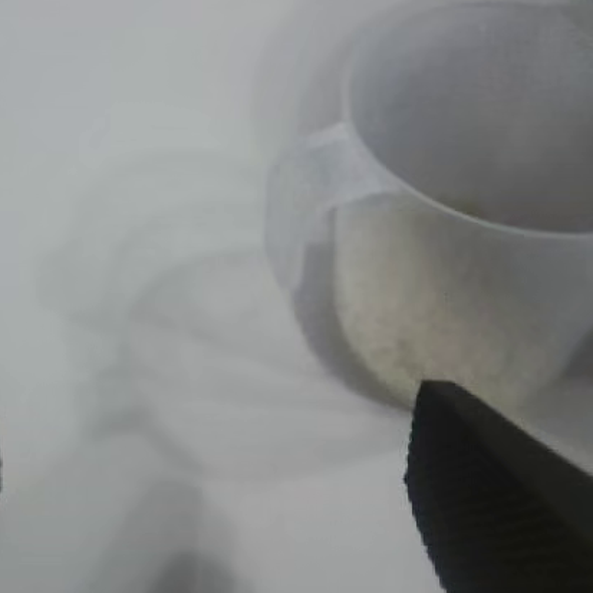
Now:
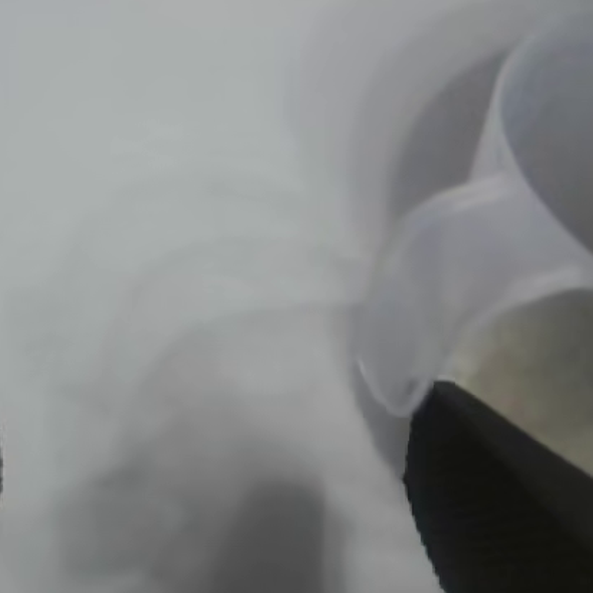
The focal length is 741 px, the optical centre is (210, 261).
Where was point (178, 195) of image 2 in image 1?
[157, 164]
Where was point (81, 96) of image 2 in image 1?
[77, 90]
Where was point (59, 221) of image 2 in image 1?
[62, 189]
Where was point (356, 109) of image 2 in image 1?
[305, 87]
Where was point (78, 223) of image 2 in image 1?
[77, 189]
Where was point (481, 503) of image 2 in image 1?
on the gripper
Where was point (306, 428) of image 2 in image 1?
[254, 331]
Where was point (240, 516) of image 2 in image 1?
[202, 392]
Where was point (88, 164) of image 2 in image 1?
[84, 143]
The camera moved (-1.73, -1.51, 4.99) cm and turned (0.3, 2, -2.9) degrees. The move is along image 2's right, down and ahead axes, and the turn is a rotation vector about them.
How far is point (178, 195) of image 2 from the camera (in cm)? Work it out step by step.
In image 1: (157, 164)
Lens distortion: small
Without the rotation = (157, 164) rotated by (-0.3, -2, 2.9) degrees = (136, 164)
Shift in x = 136 − 178 = -42 px
Pixels from centre = 136 − 210 = -74 px
Depth = (focal length × move right − pixels from centre × move ahead) / shift = (741 × (-1.73) − (-74) × 4.99) / (-42) = (-1281.93 − (-369.26)) / (-42) = -912.67 / (-42) = 21.7 cm
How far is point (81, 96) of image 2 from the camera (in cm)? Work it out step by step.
In image 1: (77, 90)
Lens distortion: small
Without the rotation = (77, 90) rotated by (-0.3, -2, 2.9) degrees = (59, 86)
Shift in x = 59 − 81 = -22 px
Pixels from centre = 59 − 210 = -151 px
Depth = (focal length × move right − pixels from centre × move ahead) / shift = (741 × (-1.73) − (-151) × 4.99) / (-22) = (-1281.93 − (-753.49)) / (-22) = -528.44 / (-22) = 24.0 cm
